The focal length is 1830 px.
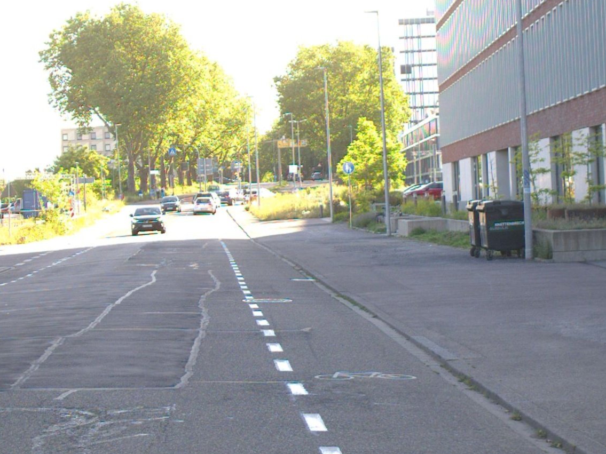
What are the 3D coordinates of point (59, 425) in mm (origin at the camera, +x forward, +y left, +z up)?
(12627, 1687, -1368)

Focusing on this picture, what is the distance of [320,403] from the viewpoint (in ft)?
45.6

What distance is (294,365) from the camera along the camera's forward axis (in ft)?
55.7

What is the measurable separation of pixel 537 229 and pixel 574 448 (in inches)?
1161

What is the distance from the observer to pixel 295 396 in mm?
14262

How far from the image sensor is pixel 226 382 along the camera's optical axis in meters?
15.4

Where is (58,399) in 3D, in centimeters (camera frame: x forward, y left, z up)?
(1416, 190, -133)

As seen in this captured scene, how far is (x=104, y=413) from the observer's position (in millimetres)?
13327

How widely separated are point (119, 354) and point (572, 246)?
22221mm

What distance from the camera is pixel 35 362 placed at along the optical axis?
56.2 ft

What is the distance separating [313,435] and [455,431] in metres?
1.00

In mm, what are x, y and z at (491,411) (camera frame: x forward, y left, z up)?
(13463, -1378, -1344)

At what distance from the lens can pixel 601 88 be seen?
171ft

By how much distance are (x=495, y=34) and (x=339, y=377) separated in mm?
64610

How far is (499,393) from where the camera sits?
14836mm

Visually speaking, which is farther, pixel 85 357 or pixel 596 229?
pixel 596 229

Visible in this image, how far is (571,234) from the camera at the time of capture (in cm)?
3864

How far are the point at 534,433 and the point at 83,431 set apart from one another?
3031mm

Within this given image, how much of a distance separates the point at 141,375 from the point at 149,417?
9.38ft
